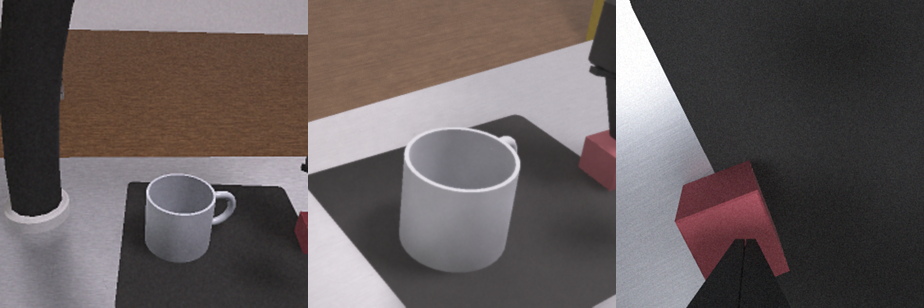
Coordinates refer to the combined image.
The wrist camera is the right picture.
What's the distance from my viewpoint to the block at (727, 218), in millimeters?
That's 128 millimeters.
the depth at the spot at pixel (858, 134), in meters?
Looks like 0.165 meters.
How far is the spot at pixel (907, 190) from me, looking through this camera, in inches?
Close to 7.1 inches.
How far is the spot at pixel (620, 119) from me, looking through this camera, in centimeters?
That's 14.4 centimeters.
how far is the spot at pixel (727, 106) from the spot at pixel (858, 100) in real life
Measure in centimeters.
They're about 6.6 centimeters apart.
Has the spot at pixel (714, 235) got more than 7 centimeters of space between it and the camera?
Yep.
